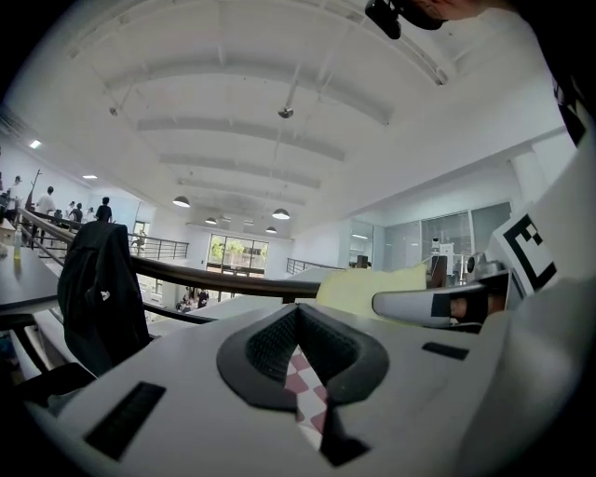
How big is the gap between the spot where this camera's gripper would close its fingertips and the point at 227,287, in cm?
53.9

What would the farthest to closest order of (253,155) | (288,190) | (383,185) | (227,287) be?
(288,190) > (253,155) > (383,185) > (227,287)

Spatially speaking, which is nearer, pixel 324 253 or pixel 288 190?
pixel 324 253

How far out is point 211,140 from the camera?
285.2 centimetres

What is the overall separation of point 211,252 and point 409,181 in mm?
7676

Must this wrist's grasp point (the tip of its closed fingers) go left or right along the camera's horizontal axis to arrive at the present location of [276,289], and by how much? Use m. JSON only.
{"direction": "left", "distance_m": 0.097}

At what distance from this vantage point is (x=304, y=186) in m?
4.628

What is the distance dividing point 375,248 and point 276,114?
421.6 cm

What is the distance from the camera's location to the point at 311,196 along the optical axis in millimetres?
5177

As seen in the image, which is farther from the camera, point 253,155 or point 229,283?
point 253,155

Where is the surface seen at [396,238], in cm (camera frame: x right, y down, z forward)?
(290.3, 3.2, 359.4)

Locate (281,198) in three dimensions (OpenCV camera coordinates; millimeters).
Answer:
(-585, -1512, 5445)

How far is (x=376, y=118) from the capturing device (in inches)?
67.57

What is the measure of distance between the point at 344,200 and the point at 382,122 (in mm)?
1785

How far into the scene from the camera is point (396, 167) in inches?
68.54

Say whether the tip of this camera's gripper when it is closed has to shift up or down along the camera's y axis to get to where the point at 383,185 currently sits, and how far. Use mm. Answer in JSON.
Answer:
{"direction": "up", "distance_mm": 882}

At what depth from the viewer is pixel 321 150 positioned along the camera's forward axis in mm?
3001

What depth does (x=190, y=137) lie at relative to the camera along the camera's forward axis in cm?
264.6

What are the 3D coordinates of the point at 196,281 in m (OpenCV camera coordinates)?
(-0.420, 0.188, 0.502)

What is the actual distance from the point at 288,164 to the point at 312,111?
1.762 m

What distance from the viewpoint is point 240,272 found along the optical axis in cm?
666.8

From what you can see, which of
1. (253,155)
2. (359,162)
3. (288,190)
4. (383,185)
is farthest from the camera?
(288,190)

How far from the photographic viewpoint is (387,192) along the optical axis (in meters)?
1.901

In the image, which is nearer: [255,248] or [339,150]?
[339,150]

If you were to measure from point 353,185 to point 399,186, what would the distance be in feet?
4.034

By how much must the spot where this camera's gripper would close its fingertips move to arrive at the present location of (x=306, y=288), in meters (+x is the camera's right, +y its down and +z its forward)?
(0.040, 0.185, 0.518)

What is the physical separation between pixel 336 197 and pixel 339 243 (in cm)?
119.1
